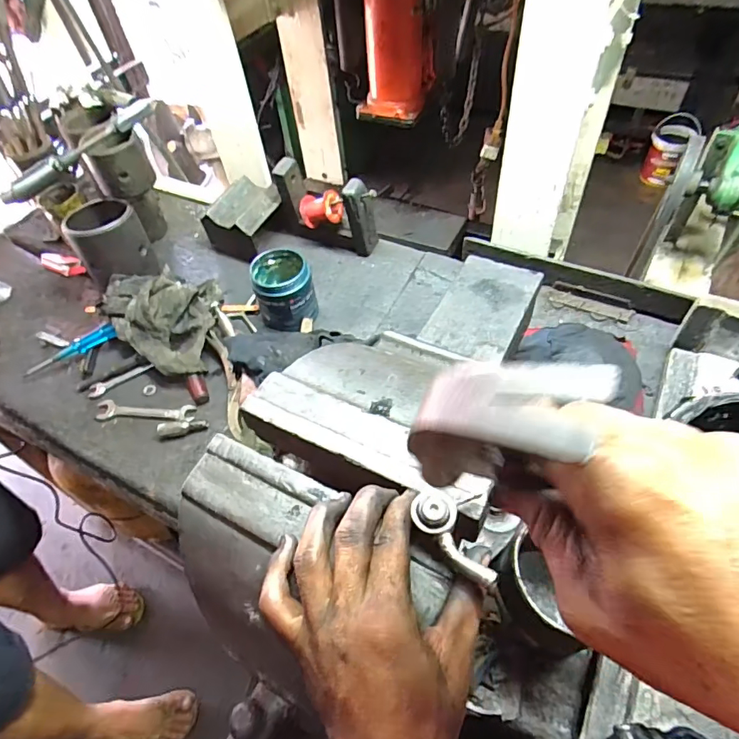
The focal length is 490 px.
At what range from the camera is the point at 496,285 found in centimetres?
60.4

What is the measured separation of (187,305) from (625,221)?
1.993 metres

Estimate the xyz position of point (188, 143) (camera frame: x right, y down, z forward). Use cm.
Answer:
(-80.1, -100.1, 215.9)

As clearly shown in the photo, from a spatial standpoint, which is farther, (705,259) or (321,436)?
(705,259)

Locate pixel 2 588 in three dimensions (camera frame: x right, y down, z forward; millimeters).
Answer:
(-810, 483, 1074)

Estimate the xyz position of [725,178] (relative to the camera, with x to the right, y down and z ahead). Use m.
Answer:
(0.548, -0.295, 0.750)

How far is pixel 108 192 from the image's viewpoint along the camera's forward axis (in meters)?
0.792

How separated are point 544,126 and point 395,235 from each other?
0.473 m

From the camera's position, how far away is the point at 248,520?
1.068 feet

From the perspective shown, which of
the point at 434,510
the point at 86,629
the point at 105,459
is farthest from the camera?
the point at 86,629

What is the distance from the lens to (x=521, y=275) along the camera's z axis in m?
0.613

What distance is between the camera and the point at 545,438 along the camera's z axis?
6.33 inches

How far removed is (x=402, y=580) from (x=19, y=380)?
0.801m

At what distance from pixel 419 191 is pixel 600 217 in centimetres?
86.0

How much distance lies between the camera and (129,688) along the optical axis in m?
1.195

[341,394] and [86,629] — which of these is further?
[86,629]

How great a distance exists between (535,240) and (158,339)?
0.669m

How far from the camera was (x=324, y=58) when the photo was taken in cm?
115.7

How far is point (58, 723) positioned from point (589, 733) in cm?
108.7

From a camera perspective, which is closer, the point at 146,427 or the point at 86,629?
the point at 146,427

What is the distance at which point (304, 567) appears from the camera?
27.2 cm

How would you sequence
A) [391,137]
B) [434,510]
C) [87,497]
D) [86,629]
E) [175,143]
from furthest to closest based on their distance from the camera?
[391,137] → [175,143] → [86,629] → [87,497] → [434,510]

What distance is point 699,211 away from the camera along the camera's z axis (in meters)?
0.964
